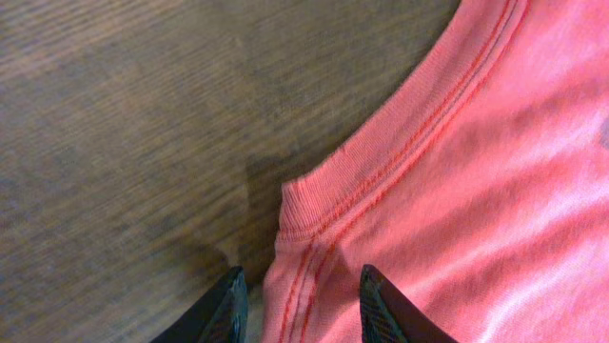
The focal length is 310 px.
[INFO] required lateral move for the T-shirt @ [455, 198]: Right.
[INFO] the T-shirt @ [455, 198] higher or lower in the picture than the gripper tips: Higher.
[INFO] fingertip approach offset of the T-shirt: 2.4 cm.
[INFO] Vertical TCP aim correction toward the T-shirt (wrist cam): Up.
